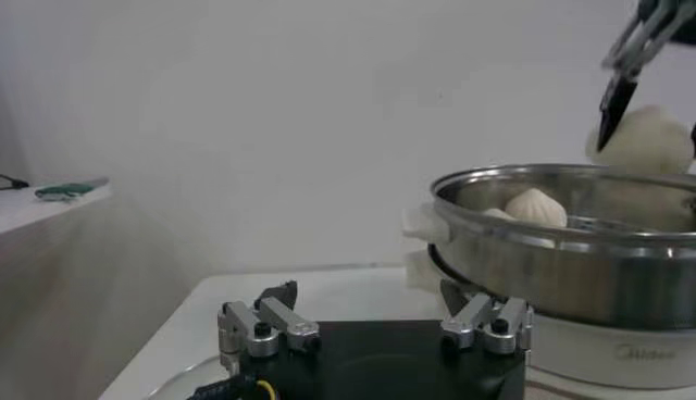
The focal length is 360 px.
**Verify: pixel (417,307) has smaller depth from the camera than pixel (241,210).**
yes

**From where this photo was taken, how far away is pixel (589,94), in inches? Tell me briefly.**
The z-distance from the camera to pixel (589,94) is 25.5 inches.

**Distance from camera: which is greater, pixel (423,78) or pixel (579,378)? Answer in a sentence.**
Given pixel (423,78) and pixel (579,378), the farther one from the lens is pixel (423,78).

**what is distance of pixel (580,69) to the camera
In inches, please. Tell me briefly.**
The picture puts pixel (580,69) at a depth of 25.1 inches.

